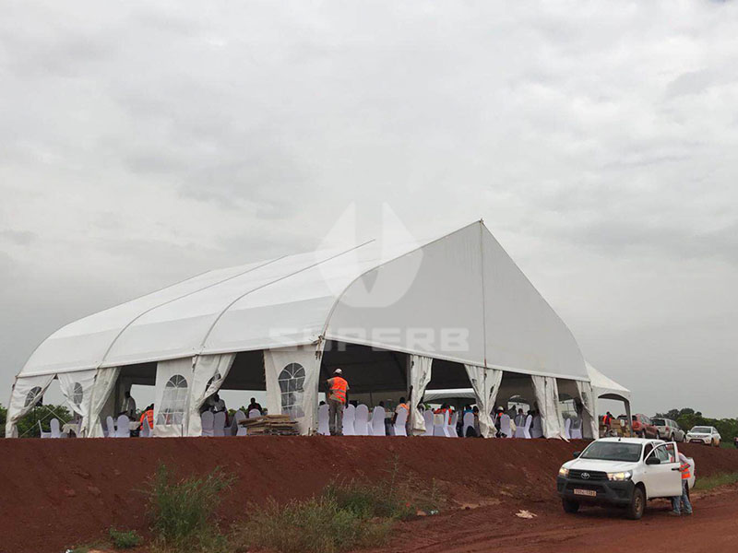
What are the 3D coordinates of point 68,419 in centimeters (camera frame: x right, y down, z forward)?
(-1139, 544, 2888)

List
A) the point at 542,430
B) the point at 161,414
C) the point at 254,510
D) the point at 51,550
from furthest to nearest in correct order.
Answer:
the point at 542,430 → the point at 161,414 → the point at 254,510 → the point at 51,550

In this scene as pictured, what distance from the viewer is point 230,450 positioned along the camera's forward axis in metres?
12.4

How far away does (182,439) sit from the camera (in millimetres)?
11922

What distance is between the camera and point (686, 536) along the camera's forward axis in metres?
10.7

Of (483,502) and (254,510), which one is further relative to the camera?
(483,502)

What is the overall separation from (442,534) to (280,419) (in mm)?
4950

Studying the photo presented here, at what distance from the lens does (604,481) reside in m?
13.2

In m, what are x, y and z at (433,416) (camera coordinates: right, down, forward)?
(1.56, 3.39, 18.47)

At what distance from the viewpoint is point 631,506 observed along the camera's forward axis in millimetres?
13047

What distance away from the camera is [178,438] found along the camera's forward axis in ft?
39.2

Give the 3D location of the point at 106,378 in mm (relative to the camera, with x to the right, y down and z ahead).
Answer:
(-7233, 2809, 20984)

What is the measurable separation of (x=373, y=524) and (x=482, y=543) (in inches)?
66.4

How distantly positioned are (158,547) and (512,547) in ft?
14.7

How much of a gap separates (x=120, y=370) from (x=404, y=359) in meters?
9.70

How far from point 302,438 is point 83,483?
194 inches

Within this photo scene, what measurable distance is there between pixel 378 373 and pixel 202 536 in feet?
60.9

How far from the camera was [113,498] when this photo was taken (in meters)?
9.95

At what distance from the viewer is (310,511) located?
10.7 m

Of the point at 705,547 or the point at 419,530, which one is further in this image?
the point at 419,530

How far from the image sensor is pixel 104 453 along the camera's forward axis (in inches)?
419

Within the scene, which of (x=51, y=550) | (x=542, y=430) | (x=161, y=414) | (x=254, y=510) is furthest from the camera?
(x=542, y=430)

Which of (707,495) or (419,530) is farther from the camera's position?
(707,495)
